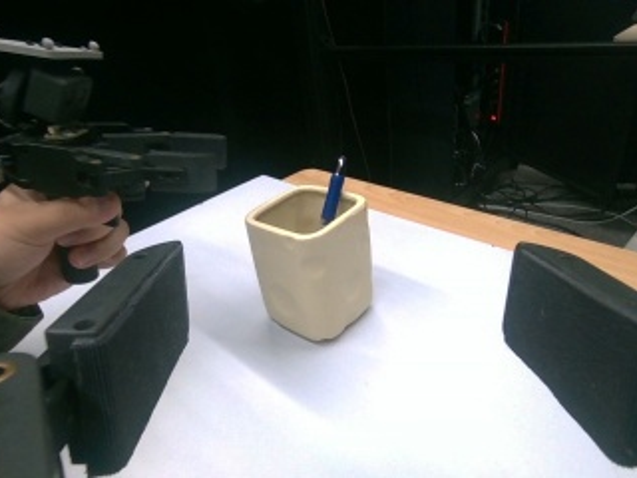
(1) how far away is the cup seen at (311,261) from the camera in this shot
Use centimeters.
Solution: Around 32.2 centimeters
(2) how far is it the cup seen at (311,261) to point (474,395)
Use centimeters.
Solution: Around 15.0 centimeters
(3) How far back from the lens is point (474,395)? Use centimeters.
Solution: Around 31.2 centimeters
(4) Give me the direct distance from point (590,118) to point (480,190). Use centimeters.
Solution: Around 50.7 centimeters
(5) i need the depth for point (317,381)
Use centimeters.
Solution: Around 33.6 centimeters
